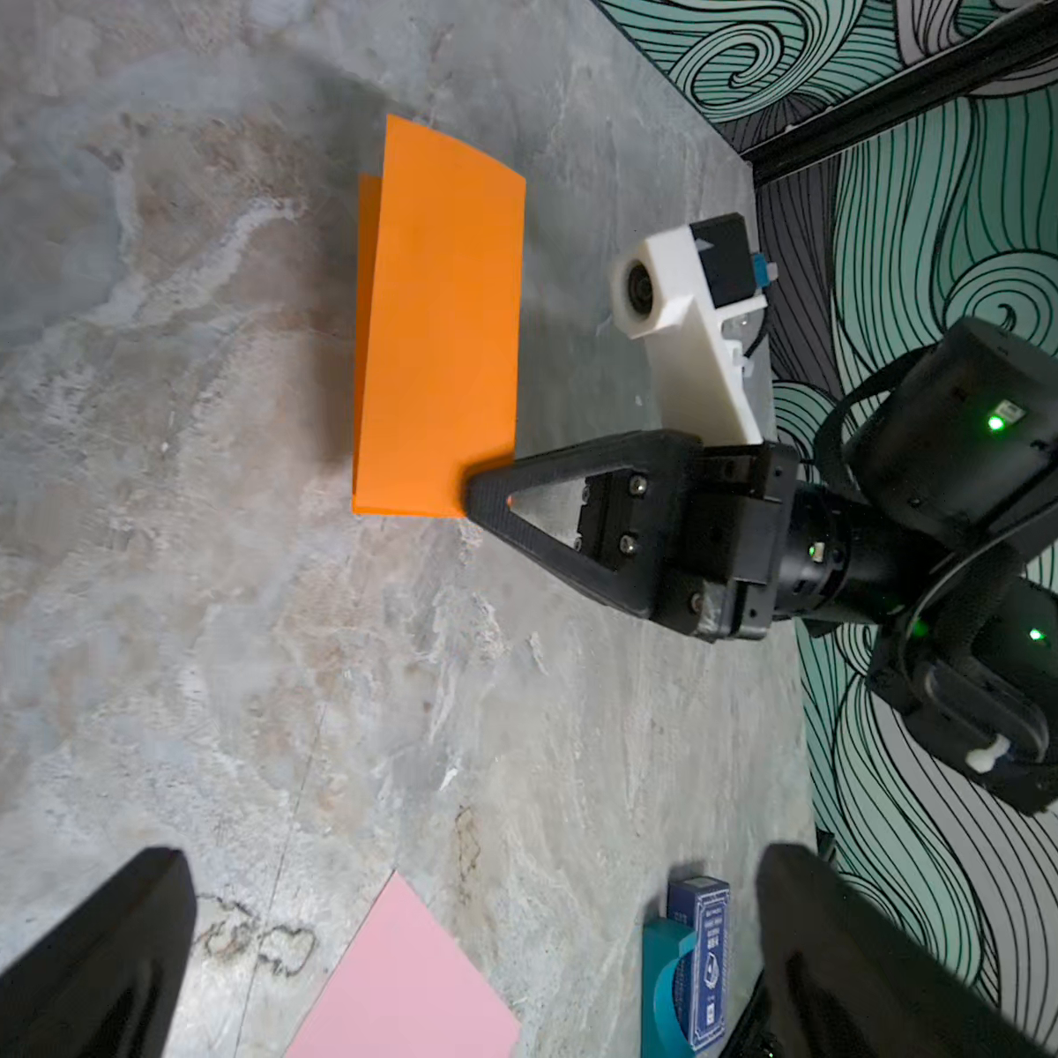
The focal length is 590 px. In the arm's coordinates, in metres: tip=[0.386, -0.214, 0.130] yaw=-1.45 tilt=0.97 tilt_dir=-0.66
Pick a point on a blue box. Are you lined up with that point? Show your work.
Blue box: at (697, 897)
Going straight down, the gripper lands at: (178, 765)
Error right in the image ≈ 0.329 m
Error up in the image ≈ -0.122 m
Image right, in the arm's axes = (cos(yaw), sin(yaw)) = (cos(-1.45), sin(-1.45)) = (0.121, -0.993)
Image up, in the arm's axes = (-sin(yaw), cos(yaw)) = (0.993, 0.121)
Move = error right * image right + error up * image up = 0.329 * (0.121, -0.993) + (-0.122) * (0.993, 0.121) = (-0.081, -0.341) m
Target = tip + move = (0.386, -0.214) + (-0.081, -0.341) = (0.305, -0.555) m
Distance to move = sqrt((-0.081)^2 + (-0.341)^2) = 0.350 m
Lined up (within 0.02 m)? 0.350 >= 0.02, so no
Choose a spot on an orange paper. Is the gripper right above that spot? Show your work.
Orange paper: at (444, 251)
Going straight down, the gripper lands at: (178, 765)
Error right in the image ≈ 0.061 m
Error up in the image ≈ 0.165 m
Image right, in the arm's axes = (cos(yaw), sin(yaw)) = (cos(-1.45), sin(-1.45)) = (0.121, -0.993)
Image up, in the arm's axes = (-sin(yaw), cos(yaw)) = (0.993, 0.121)
Move = error right * image right + error up * image up = 0.061 * (0.121, -0.993) + 0.165 * (0.993, 0.121) = (0.171, -0.041) m
Target = tip + move = (0.386, -0.214) + (0.171, -0.041) = (0.557, -0.255) m
Distance to move = sqrt(0.171^2 + (-0.041)^2) = 0.176 m
Lined up (within 0.02 m)? 0.176 >= 0.02, so no
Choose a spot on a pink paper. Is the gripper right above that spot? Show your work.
Pink paper: at (409, 1001)
Going straight down, the gripper lands at: (178, 765)
Error right in the image ≈ 0.096 m
Error up in the image ≈ -0.099 m
Image right, in the arm's axes = (cos(yaw), sin(yaw)) = (cos(-1.45), sin(-1.45)) = (0.121, -0.993)
Image up, in the arm's axes = (-sin(yaw), cos(yaw)) = (0.993, 0.121)
Move = error right * image right + error up * image up = 0.096 * (0.121, -0.993) + (-0.099) * (0.993, 0.121) = (-0.087, -0.107) m
Target = tip + move = (0.386, -0.214) + (-0.087, -0.107) = (0.299, -0.321) m
Distance to move = sqrt((-0.087)^2 + (-0.107)^2) = 0.138 m
Lined up (within 0.02 m)? 0.138 >= 0.02, so no
